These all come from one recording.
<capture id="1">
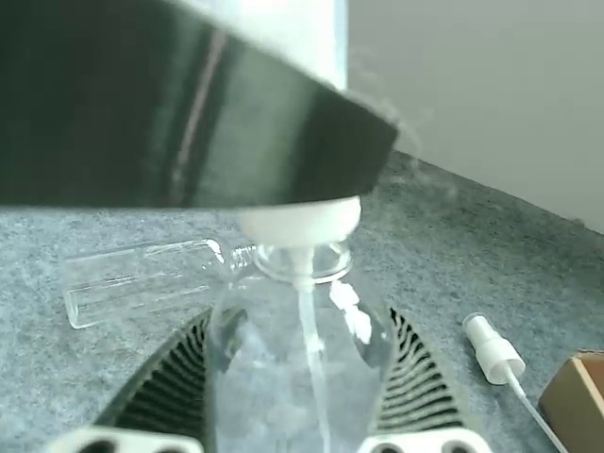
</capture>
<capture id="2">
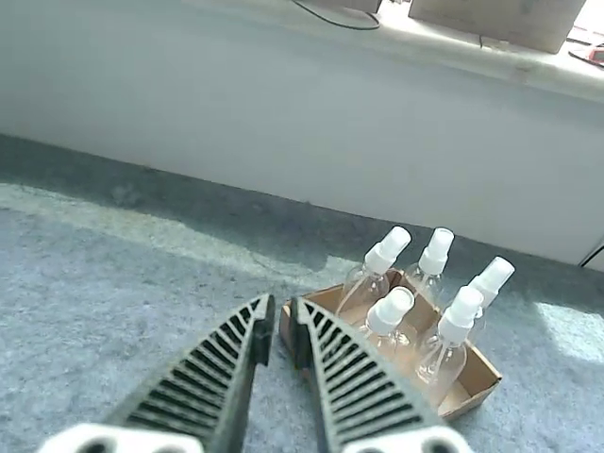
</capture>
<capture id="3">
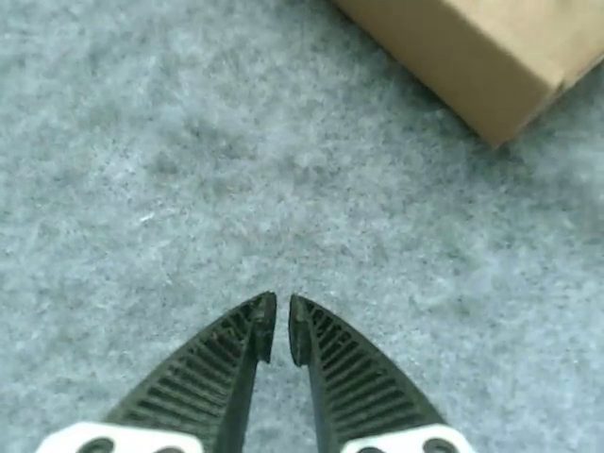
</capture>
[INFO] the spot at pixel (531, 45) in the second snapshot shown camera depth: 0.465 m.
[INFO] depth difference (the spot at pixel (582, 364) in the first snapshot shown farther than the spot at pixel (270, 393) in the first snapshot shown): 0.131 m.
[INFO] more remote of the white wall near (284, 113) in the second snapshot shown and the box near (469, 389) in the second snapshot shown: The white wall.
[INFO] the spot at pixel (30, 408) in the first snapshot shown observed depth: 0.205 m.
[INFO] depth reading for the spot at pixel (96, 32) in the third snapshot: 0.159 m.
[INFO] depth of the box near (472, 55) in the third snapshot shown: 0.113 m.
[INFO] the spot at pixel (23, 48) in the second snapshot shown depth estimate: 0.568 m.
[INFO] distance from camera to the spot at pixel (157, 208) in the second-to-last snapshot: 0.539 m.
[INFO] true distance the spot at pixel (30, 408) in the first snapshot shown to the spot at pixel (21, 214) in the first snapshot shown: 0.170 m.
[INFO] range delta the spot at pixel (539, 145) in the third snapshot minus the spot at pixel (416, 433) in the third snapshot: 0.066 m.
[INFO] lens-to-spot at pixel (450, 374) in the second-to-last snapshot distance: 0.358 m.
